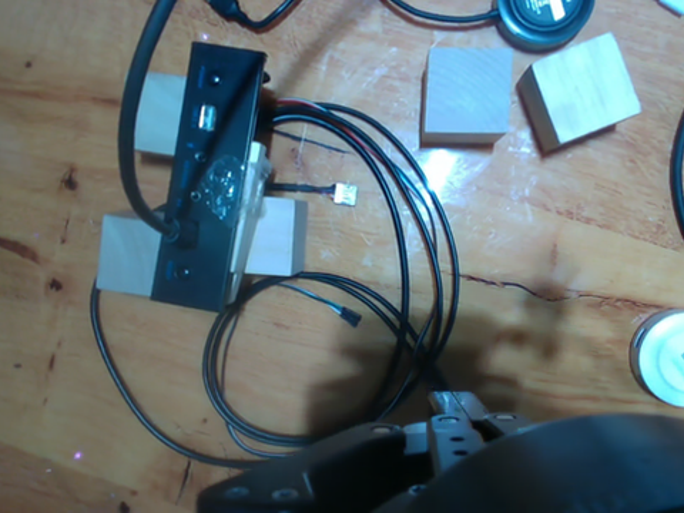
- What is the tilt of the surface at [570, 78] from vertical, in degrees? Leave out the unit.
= 88
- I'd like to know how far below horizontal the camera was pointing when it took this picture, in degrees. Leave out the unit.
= 84
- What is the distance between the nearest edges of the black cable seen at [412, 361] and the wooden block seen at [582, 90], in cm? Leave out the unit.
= 7
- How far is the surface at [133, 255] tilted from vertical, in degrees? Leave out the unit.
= 84
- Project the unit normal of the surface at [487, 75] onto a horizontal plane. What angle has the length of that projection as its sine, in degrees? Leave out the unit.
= 2
